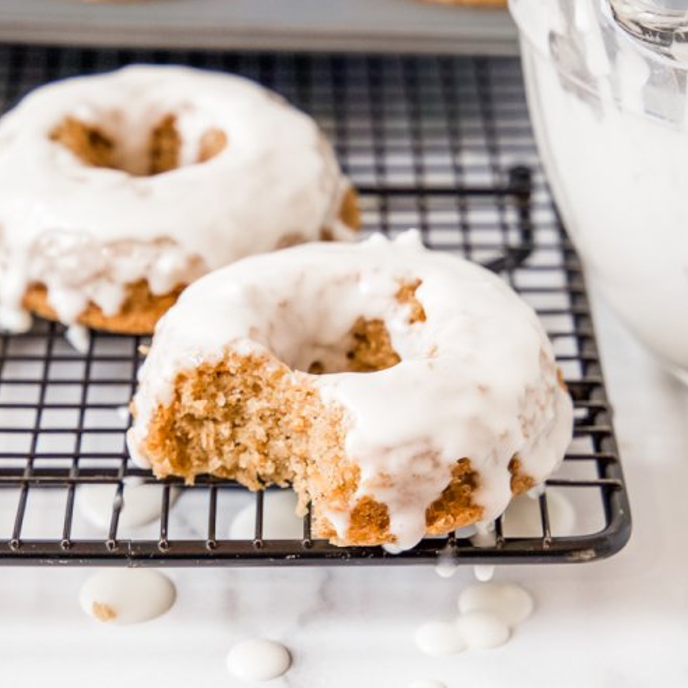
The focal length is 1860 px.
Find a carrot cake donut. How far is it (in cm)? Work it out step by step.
Position in the image: (355, 388)
Edge pixels: (141, 371), (569, 409)
Apparent span = √((569 - 141)² + (409 - 371)²) = 430 px
Actual span ≈ 7.8 cm
Distance = focal length × actual span / apparent span = 1860 × 7.8 / 430 = 33.7 cm
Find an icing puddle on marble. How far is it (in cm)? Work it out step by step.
Position in the image: (477, 620)
Edge pixels: (420, 649), (529, 595)
Apparent span = √((529 - 420)² + (649 - 595)²) = 122 px
Actual span ≈ 2.2 cm
Distance = focal length × actual span / apparent span = 1860 × 2.2 / 122 = 33.5 cm
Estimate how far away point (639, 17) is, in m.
0.317
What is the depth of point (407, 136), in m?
0.476
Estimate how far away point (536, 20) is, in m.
0.361
